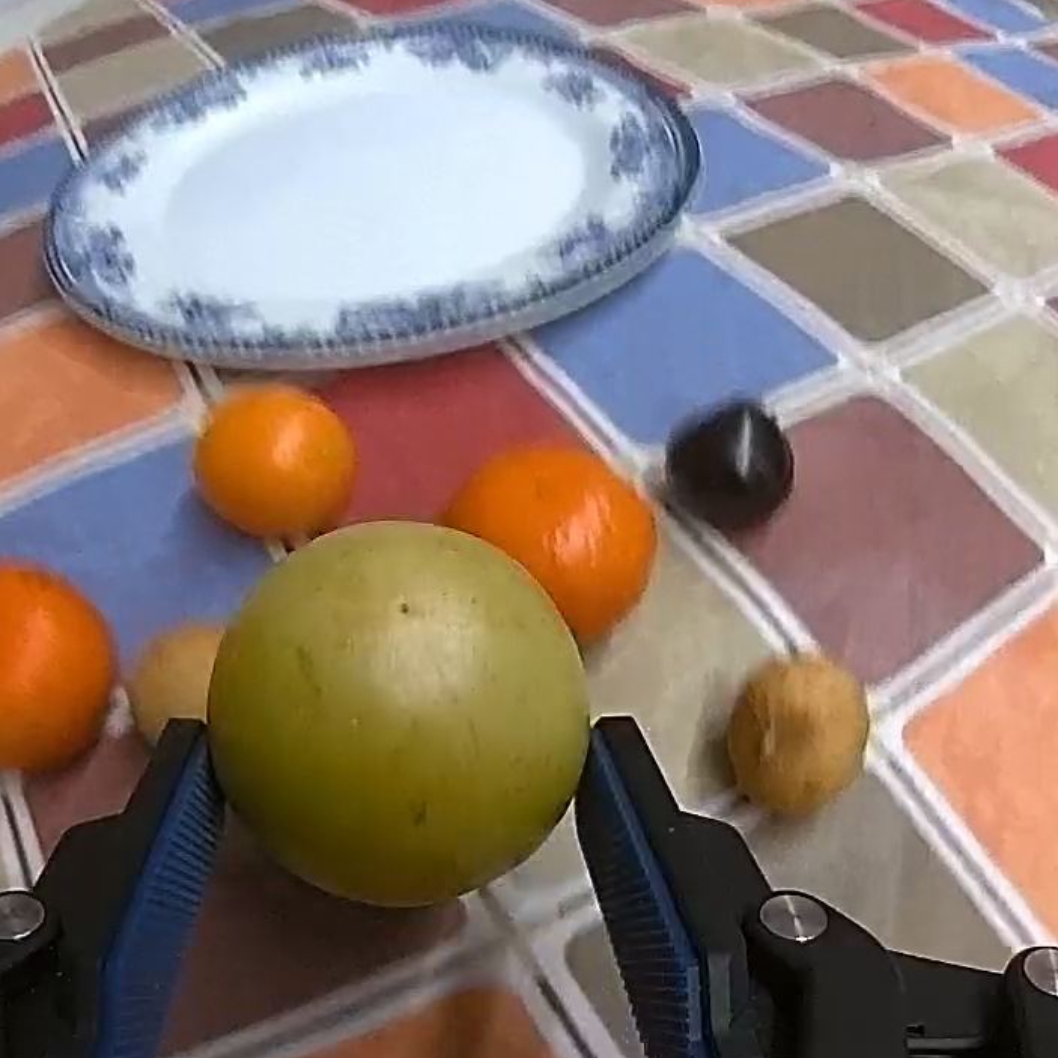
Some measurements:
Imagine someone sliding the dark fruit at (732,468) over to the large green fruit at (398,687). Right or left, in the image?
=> left
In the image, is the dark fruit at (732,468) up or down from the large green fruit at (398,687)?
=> up
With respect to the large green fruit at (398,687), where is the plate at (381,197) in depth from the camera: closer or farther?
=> farther
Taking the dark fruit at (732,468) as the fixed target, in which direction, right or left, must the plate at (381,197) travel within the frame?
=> right
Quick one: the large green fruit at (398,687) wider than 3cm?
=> yes
